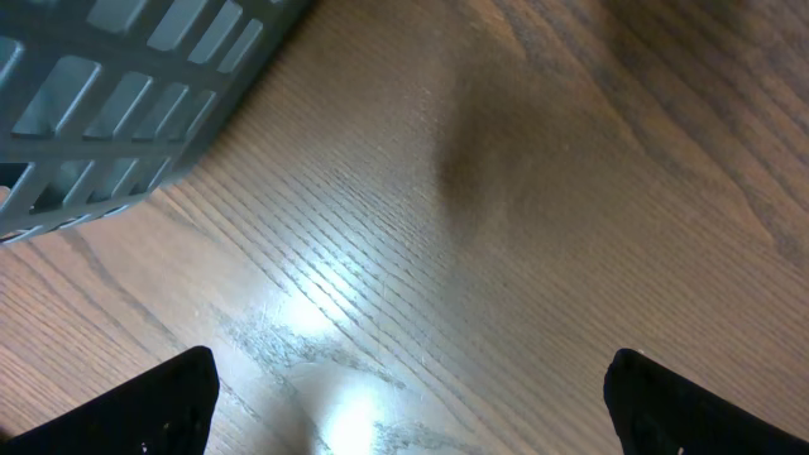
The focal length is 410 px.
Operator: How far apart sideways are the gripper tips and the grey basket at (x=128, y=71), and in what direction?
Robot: 8.5 centimeters left
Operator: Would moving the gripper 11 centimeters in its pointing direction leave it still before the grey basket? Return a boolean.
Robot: False
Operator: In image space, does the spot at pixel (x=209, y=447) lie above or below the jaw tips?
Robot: Below
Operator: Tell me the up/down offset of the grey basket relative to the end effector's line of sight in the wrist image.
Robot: 6.1 centimeters up
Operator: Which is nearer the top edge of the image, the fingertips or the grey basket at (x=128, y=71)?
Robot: The grey basket at (x=128, y=71)
